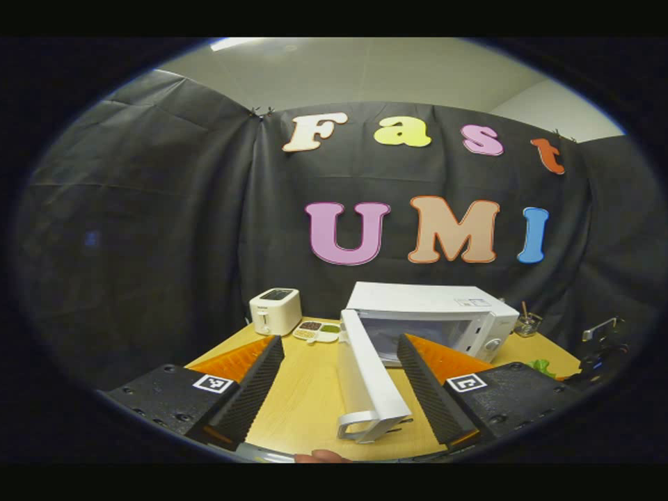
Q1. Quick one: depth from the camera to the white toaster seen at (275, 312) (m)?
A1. 0.642 metres.

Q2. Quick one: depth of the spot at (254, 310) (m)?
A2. 0.648 metres.

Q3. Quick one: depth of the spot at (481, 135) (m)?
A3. 0.628 metres.

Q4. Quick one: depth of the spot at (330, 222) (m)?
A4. 0.799 metres.

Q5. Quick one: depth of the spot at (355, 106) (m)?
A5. 0.723 metres.

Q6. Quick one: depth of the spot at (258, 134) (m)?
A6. 0.828 metres.

